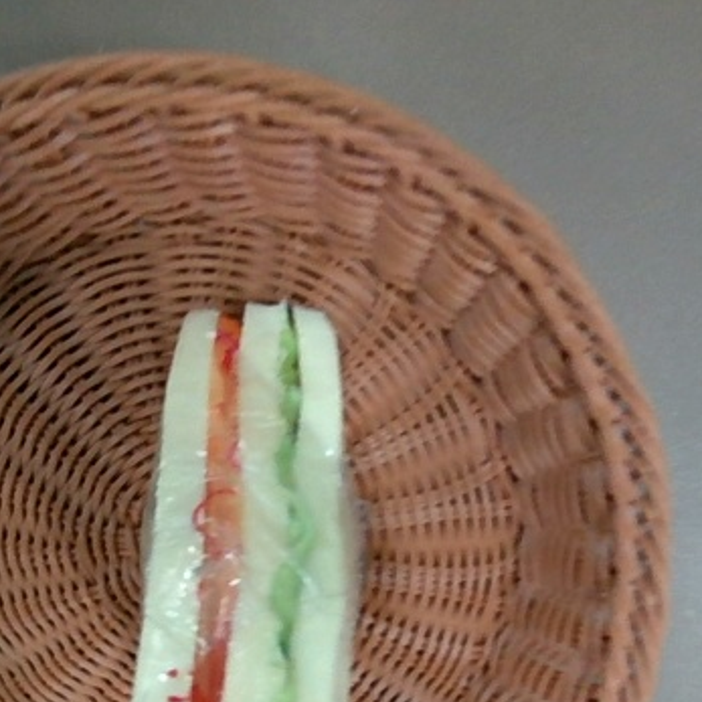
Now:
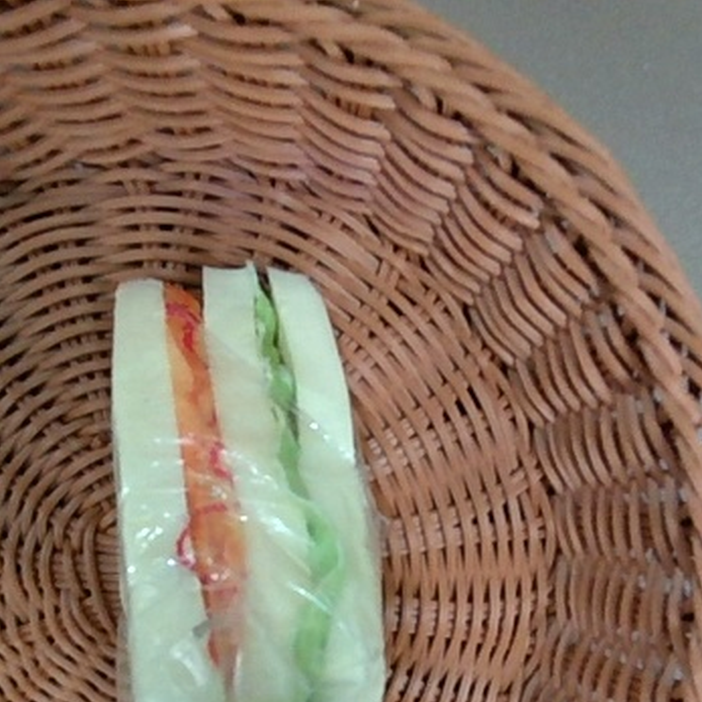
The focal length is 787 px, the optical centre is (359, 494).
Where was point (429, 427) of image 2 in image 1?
[416, 426]
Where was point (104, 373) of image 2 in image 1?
[159, 384]
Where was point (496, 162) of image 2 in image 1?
[460, 225]
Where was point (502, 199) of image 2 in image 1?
[466, 251]
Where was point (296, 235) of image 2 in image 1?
[310, 276]
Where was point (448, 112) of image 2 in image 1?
[423, 189]
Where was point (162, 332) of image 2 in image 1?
[209, 354]
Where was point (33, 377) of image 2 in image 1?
[103, 388]
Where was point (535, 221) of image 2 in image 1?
[490, 268]
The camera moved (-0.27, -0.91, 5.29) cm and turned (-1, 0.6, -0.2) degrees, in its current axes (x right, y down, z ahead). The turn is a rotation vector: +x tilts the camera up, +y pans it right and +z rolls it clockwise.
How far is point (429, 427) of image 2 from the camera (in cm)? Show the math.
Match in image 1: (416, 426)
Lens distortion: small
Corrected for the turn = (416, 426) rotated by (1, -0.6, 0.2) degrees = (408, 412)
Parallax in x = 408 - 429 = -21 px
Pixels from centre = 408 - 359 = 49 px
Depth = (focal length × move right - pixels from centre × move ahead) / parallax = (787 × (-0.27) - 49 × 5.29) / (-21) = (-212.49 - 259.21) / (-21) = -471.7 / (-21) = 22.5 cm
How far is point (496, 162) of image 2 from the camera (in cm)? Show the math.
Match in image 1: (460, 225)
Lens distortion: small
Corrected for the turn = (460, 225) rotated by (1, -0.6, 0.2) degrees = (453, 210)
Parallax in y = 210 - 162 = 48 px
Pixels from centre = 210 - 494 = -284 px
Depth = (focal length × move down - pixels from centre × move ahead) / parallax = (787 × (-0.91) - (-284) × 5.29) / 48 = (-716.17 - (-1502.36)) / 48 = 786.19 / 48 = 16.4 cm
